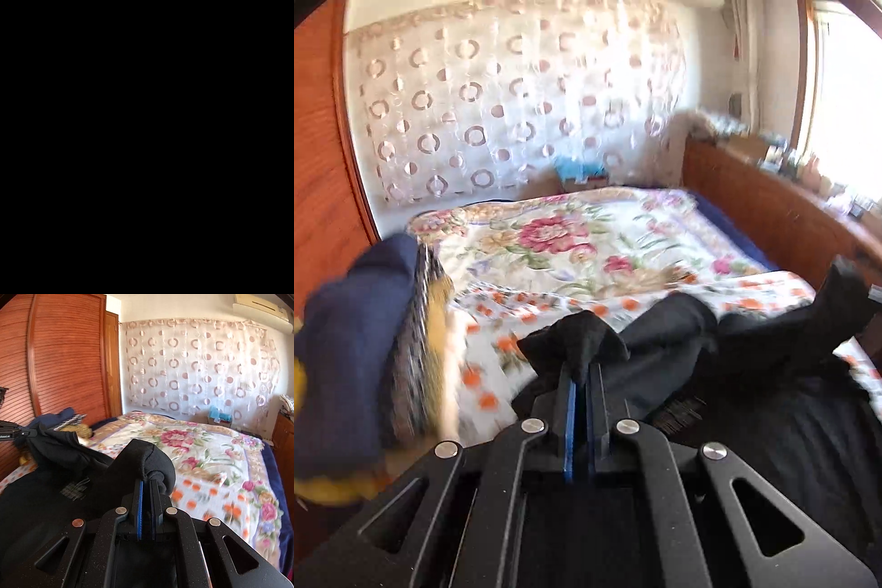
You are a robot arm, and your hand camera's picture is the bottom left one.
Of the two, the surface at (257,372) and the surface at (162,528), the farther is the surface at (257,372).
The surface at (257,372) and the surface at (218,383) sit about 59.3 cm from each other.
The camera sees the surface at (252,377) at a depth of 127.8 cm.
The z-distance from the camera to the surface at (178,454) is 80.7 cm.
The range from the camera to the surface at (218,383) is 156.3 cm.
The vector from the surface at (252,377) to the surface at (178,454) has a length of 151.4 cm.
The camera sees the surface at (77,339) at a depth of 77.9 cm.
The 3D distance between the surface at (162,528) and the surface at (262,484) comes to 80.2 cm.
